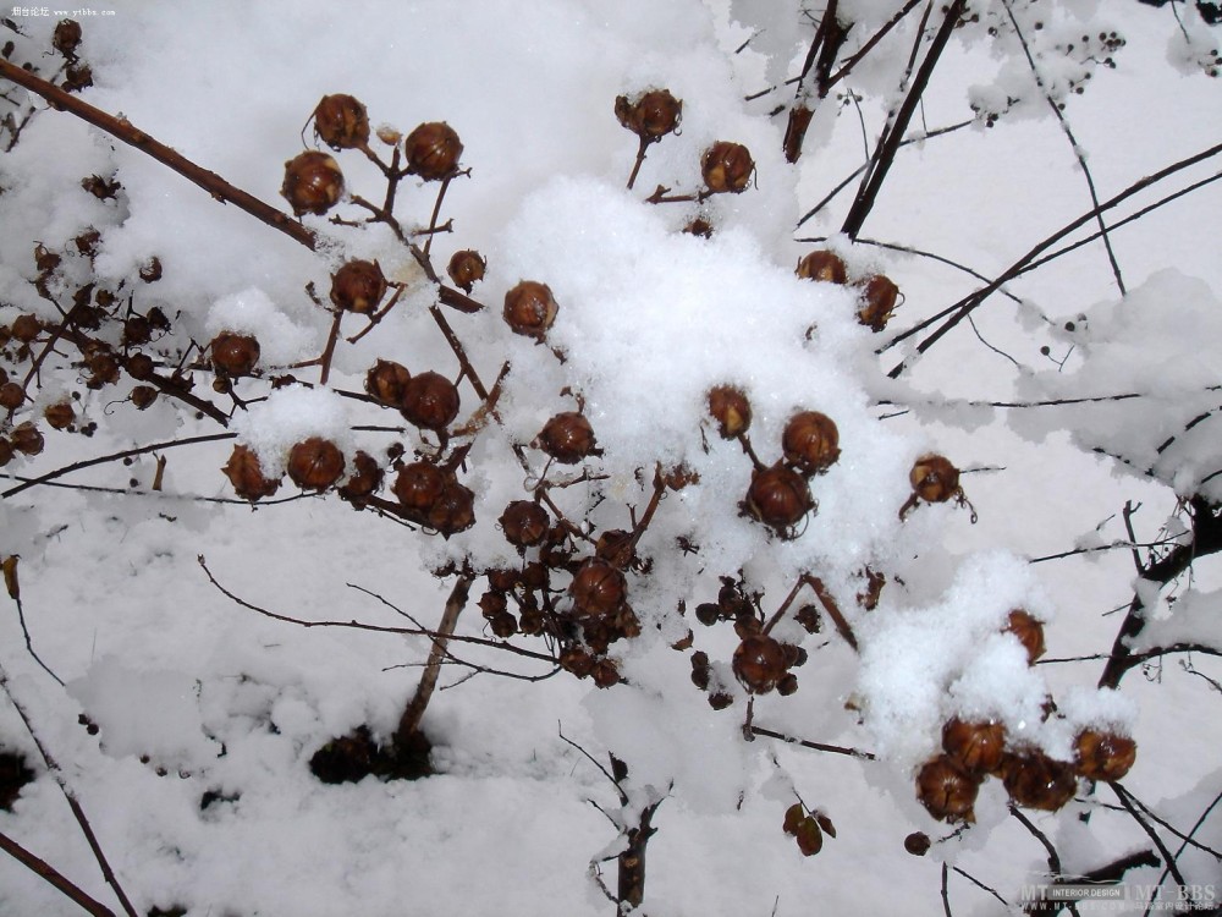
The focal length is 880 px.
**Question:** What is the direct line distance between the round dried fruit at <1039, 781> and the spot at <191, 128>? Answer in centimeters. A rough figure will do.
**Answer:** 21

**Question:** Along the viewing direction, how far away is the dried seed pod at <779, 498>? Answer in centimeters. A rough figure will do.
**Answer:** 15

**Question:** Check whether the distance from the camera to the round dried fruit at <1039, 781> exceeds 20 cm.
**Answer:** no

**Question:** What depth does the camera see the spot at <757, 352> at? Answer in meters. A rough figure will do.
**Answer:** 0.16

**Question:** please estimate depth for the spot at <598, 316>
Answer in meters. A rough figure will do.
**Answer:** 0.17

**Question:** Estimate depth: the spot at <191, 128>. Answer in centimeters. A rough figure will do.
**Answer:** 20

